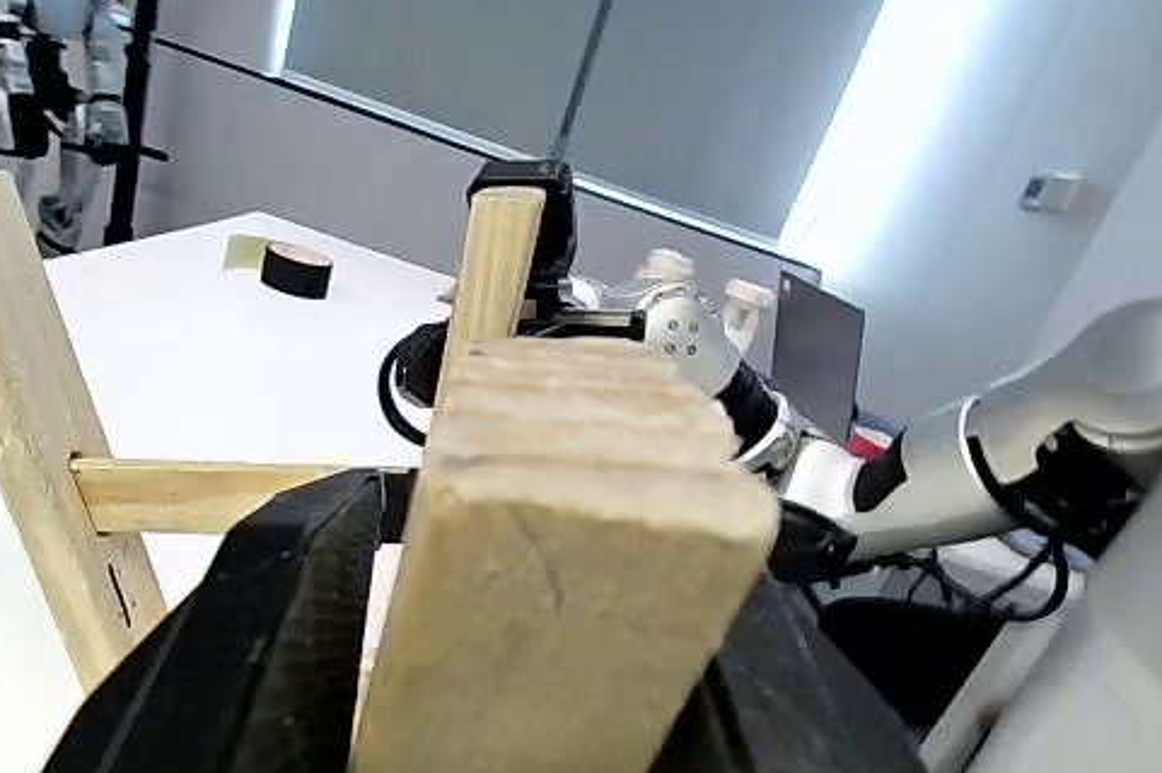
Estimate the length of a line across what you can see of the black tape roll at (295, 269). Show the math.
Physical span ≈ 8.2 cm
Edge pixels: (265, 262), (330, 279)
Span in the image = √((330 − 265)² + (279 − 262)²) = 67 px
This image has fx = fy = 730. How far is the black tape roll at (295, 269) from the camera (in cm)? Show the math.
Depth = focal length × physical span / span in the image = 730 × 8.2 / 67 = 89.3 cm
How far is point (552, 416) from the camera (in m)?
0.07
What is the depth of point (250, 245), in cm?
102.6
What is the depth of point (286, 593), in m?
0.07
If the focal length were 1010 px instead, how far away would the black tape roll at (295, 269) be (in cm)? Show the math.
Depth = focal length × physical span / span in the image = 1010 × 8.2 / 67 = 123.6 cm
